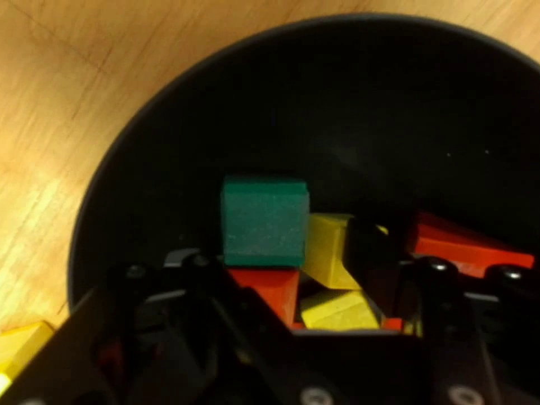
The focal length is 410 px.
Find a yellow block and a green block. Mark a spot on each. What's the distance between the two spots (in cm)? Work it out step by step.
Yellow block: pixel (336, 310), depth: about 17.3 cm
Green block: pixel (266, 203), depth: about 15.8 cm
Offset in the image plane: about 5.4 cm
Depth offset = 17.3 - 15.8 = 1.5 cm
Total distance = sqrt(offset in the image plane^2 + depth offset^2) = sqrt(5.4^2 + 1.5^2) = 5.6 cm
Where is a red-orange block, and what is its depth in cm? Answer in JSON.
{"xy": [273, 283], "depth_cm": 15.9}
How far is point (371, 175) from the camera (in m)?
0.177
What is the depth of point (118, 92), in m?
0.176
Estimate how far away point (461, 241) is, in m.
0.155
